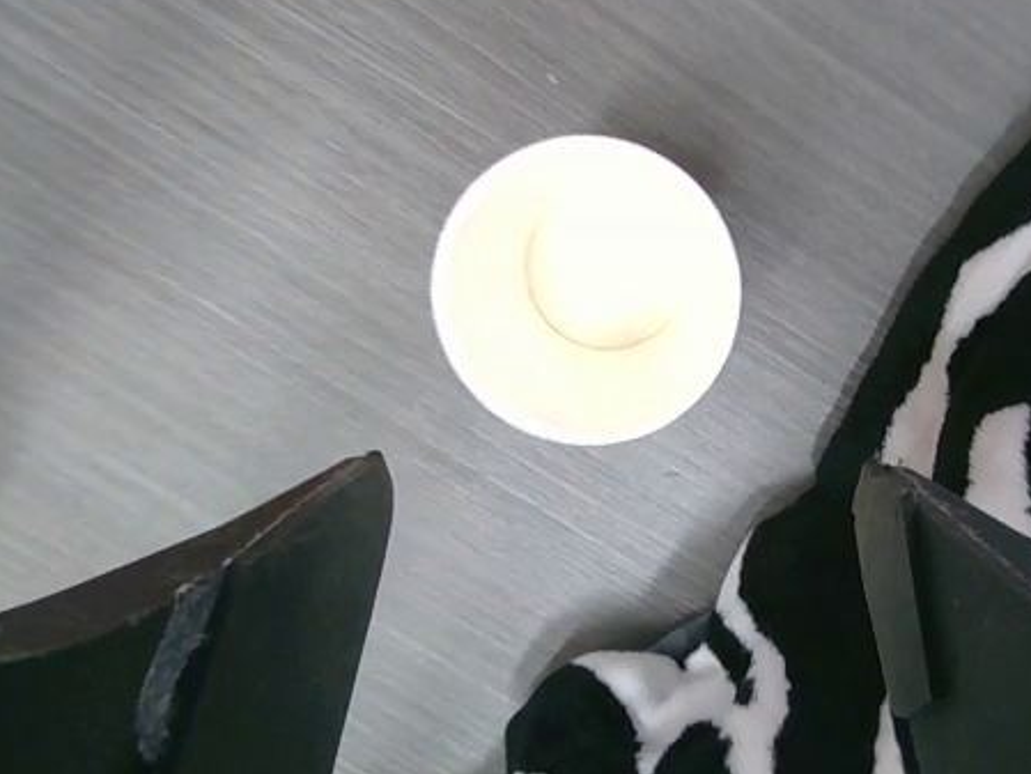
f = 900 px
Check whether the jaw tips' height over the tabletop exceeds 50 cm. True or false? false
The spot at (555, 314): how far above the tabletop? Its height is 1.6 cm.
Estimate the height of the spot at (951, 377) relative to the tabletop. Its height is 4.0 cm.
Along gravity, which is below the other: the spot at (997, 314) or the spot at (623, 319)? It's the spot at (623, 319).
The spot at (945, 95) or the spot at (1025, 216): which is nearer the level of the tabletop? The spot at (945, 95) is lower.
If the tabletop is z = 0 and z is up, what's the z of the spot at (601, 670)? It's 3.3 cm up.
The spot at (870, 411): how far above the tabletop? It's 1.8 cm up.
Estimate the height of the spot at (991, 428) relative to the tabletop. It's 8.4 cm up.
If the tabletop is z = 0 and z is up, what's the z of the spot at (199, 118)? Its height is 0.0 cm.
